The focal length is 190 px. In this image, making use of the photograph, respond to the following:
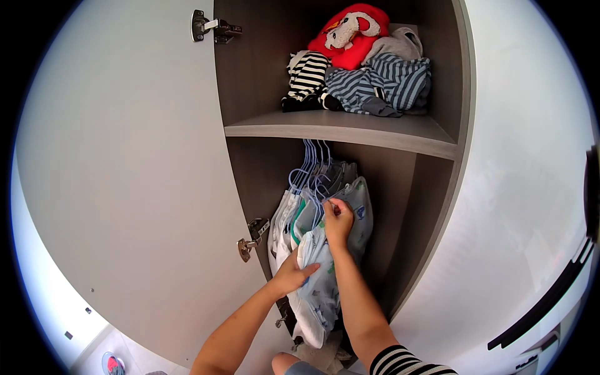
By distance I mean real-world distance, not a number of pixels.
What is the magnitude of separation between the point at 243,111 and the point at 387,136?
27.7cm

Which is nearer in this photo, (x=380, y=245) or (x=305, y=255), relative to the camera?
(x=305, y=255)

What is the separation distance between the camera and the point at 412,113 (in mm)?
332

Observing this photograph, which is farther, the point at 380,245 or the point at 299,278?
the point at 380,245

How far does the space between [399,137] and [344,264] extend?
0.996 feet

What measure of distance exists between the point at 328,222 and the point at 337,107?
258 mm

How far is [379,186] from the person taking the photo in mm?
751

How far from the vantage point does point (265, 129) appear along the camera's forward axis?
248 mm

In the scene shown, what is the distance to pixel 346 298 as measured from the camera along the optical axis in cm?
36.4

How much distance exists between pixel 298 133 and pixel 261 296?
0.306 meters

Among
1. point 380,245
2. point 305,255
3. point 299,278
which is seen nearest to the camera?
point 299,278

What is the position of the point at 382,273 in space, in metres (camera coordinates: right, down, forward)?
(0.432, 0.449, 0.968)

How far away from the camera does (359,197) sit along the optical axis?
1.839ft

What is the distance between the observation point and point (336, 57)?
36.8 cm

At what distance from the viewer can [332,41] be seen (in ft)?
1.128

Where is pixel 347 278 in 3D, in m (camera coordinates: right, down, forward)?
(0.087, 0.179, 0.375)

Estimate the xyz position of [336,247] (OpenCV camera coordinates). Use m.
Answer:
(0.067, 0.119, 0.420)

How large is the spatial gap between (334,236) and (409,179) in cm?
47.4

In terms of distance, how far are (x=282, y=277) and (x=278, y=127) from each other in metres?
0.288

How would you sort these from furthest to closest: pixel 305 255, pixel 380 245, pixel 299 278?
pixel 380 245 → pixel 305 255 → pixel 299 278

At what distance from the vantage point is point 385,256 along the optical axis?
3.022 feet

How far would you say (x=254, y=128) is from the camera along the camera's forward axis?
0.254 m
